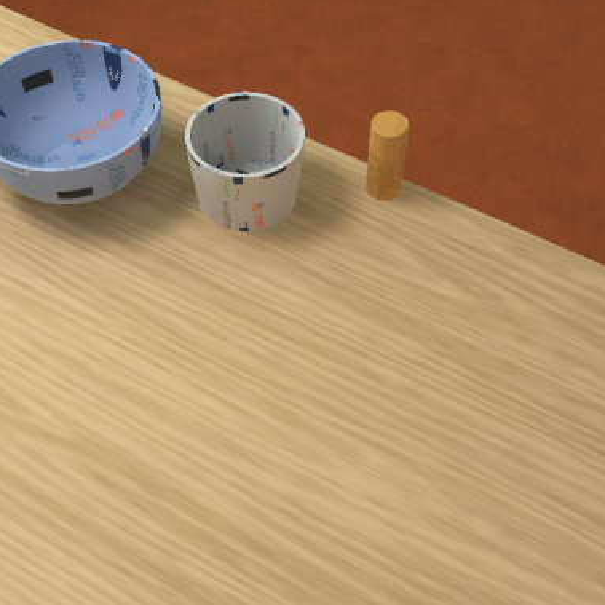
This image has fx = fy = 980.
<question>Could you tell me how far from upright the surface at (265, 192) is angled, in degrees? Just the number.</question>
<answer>4</answer>
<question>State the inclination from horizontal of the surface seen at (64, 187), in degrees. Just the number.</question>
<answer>83</answer>
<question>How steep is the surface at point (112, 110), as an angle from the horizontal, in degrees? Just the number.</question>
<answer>48</answer>
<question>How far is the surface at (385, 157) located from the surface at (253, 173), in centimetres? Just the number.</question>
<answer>11</answer>
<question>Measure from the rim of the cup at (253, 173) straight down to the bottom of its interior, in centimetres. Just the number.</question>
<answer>7</answer>
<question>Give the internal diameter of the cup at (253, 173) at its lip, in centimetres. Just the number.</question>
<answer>8</answer>
